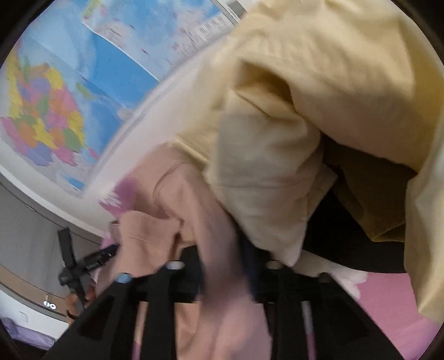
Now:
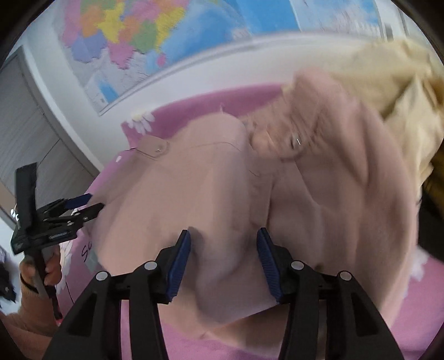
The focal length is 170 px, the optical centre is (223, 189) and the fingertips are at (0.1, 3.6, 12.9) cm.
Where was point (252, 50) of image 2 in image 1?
[141, 121]
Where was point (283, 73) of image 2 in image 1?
[173, 124]
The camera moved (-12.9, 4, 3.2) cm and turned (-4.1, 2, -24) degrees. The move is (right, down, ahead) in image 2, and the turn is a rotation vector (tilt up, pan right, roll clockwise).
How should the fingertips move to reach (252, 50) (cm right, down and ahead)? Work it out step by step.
Same point in image 1: (141, 121)
Lens distortion: too large to triangulate
Depth ≈ 19.5 cm
Right of the camera ≈ 4.6 cm
Down from the camera ≈ -21.7 cm
From the fingertips = (right, down, depth) - fingertips = (4.6, -21.7, 19.5) - (0.1, 3.6, 12.9) = (4.5, -25.3, 6.6) cm
Between the fingers? no
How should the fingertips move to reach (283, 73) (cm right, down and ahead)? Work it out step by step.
Same point in image 1: (173, 124)
Lens distortion: too large to triangulate
Depth ≈ 20.7 cm
Right of the camera ≈ 9.4 cm
Down from the camera ≈ -18.3 cm
From the fingertips = (right, down, depth) - fingertips = (9.4, -18.3, 20.7) - (0.1, 3.6, 12.9) = (9.3, -21.9, 7.8) cm
Between the fingers? no
